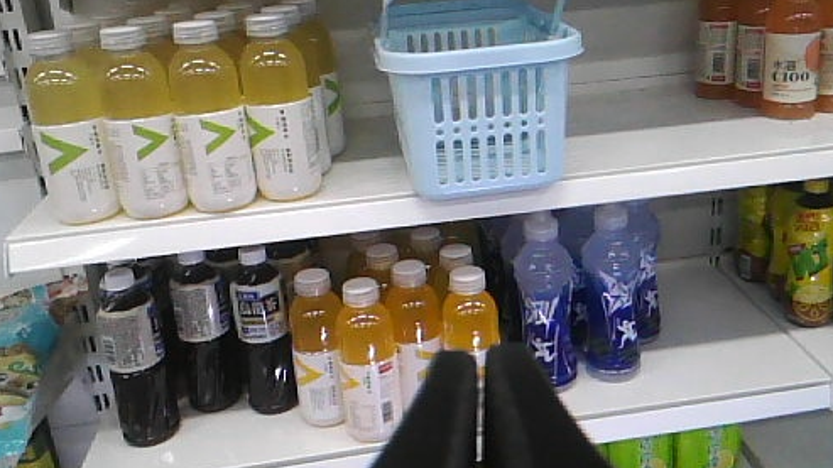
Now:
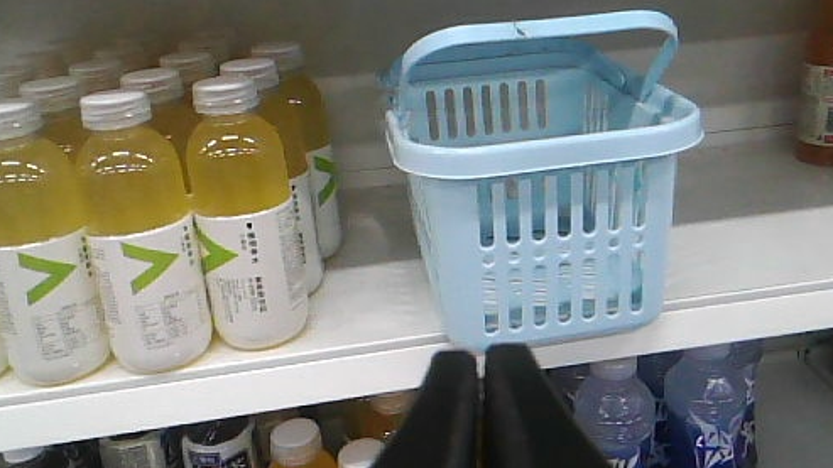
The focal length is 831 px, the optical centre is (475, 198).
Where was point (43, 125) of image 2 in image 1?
[145, 43]
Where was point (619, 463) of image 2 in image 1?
[544, 304]
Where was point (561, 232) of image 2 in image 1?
[488, 114]
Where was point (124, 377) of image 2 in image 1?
[198, 215]
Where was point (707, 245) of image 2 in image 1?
[608, 146]
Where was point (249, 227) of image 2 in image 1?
[282, 113]
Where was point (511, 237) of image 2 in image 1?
[454, 116]
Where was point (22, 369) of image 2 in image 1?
[131, 206]
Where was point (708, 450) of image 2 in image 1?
[612, 298]
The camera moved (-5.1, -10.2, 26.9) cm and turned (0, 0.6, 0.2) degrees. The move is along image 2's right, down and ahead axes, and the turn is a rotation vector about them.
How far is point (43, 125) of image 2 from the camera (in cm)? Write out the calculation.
Match in image 1: (145, 43)
Lens distortion: small
Without the rotation = (145, 43) rotated by (0, -0.6, -0.2) degrees = (134, 44)
Shift in x = 134 - 43 = 91 px
Pixels from centre = 134 - 475 = -341 px
Depth = (focal length * move right - pixels from centre * move ahead) / shift = (831 * (-5.1) - (-341) * 26.9) / 91 = (-4238.1 - (-9172.9)) / 91 = 4934.8 / 91 = 54.2 cm
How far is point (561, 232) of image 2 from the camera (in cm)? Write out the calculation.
Match in image 1: (488, 114)
Lens distortion: small
Without the rotation = (488, 114) rotated by (0, -0.6, -0.2) degrees = (479, 114)
Shift in y = 114 - 232 = -118 px
Pixels from centre = 114 - 198 = -84 px
Depth = (focal length * move down - pixels from centre * move ahead) / shift = (831 * (-10.2) - (-84) * 26.9) / (-118) = (-8476.2 - (-2259.6)) / (-118) = -6216.6 / (-118) = 52.7 cm
